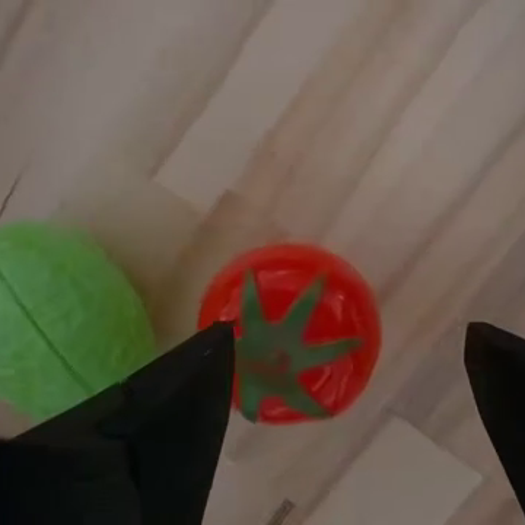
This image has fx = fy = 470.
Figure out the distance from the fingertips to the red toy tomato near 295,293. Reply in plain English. Right now, the red toy tomato near 295,293 is 2.3 cm from the gripper tips.
